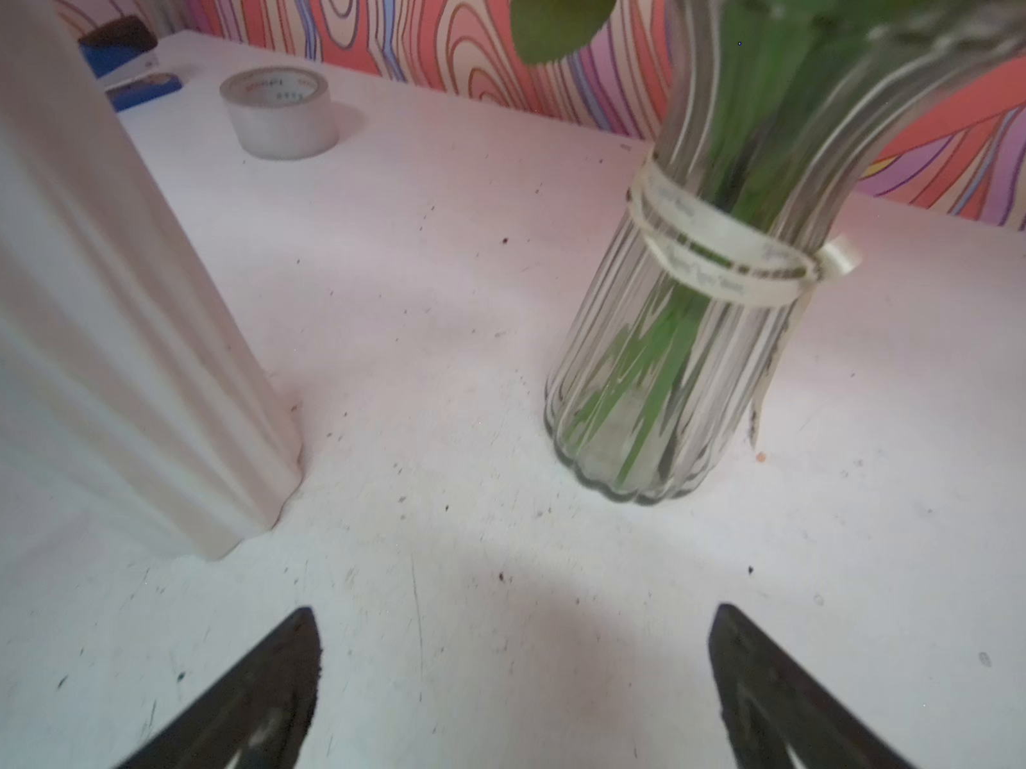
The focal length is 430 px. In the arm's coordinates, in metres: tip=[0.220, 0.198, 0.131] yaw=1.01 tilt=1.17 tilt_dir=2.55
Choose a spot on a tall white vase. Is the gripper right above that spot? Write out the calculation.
Tall white vase: at (91, 300)
Going straight down, the gripper lands at: (497, 700)
Error right in the picture ≈ -0.119 m
Error up in the picture ≈ 0.068 m
Picture right, in the arm's axes = (cos(yaw), sin(yaw)) = (cos(1.01), sin(1.01)) = (0.532, 0.847)
Picture up, in the arm's axes = (-sin(yaw), cos(yaw)) = (-0.847, 0.532)
Move = error right × picture right + error up × picture up = -0.119 × (0.532, 0.847) + 0.068 × (-0.847, 0.532) = (-0.121, -0.065) m
New position = tip + move = (0.220, 0.198) + (-0.121, -0.065) = (0.099, 0.133) m
Distance to move = √((-0.121)² + (-0.065)²) = 0.137 m
Lined up (within 0.02 m)? 0.137 ≥ 0.02, so no
